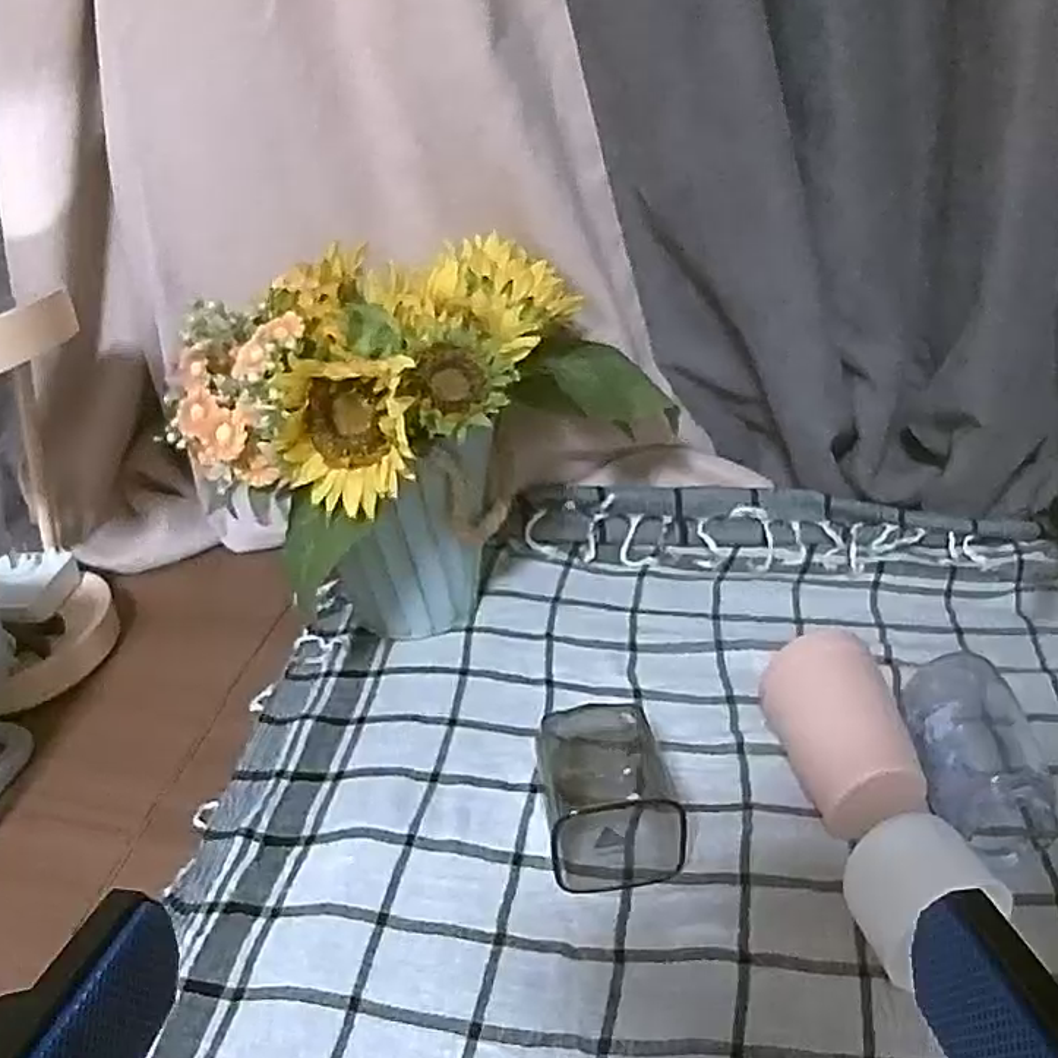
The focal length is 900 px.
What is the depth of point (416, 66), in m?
0.541
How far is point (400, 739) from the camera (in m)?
0.553
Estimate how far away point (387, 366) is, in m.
0.460
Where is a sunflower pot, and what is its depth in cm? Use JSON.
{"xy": [411, 575], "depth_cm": 61.4}
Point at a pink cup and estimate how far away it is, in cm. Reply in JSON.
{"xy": [827, 700], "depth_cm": 47.3}
